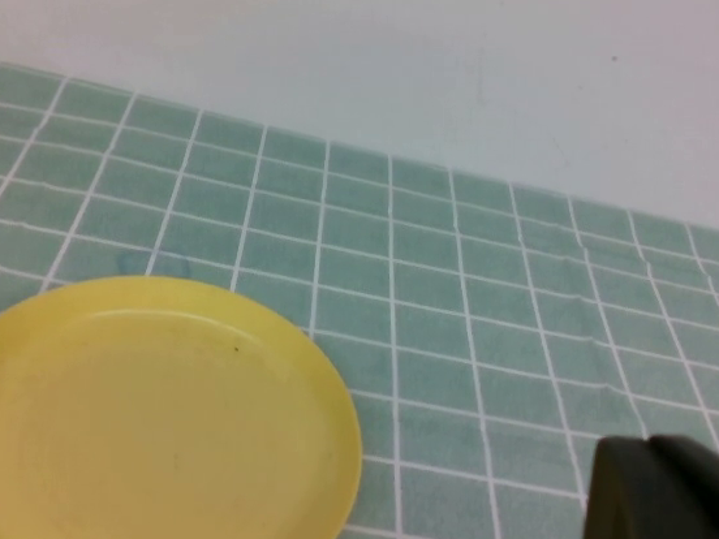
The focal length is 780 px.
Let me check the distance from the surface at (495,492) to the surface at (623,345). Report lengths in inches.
~6.7 inches
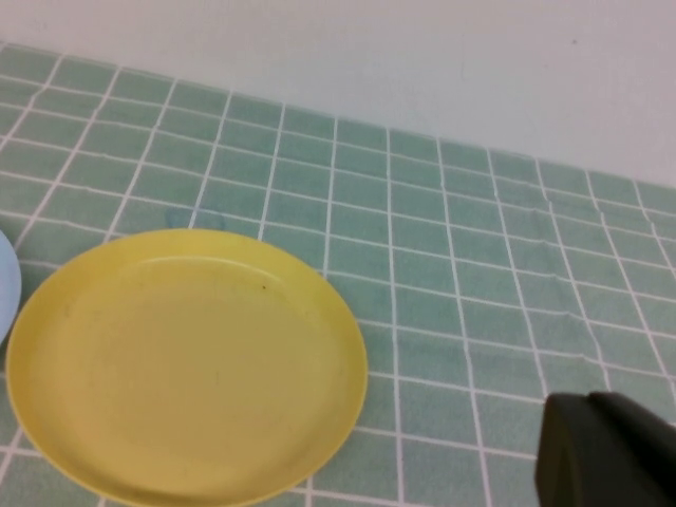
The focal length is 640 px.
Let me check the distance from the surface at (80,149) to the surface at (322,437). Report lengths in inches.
~11.7 inches
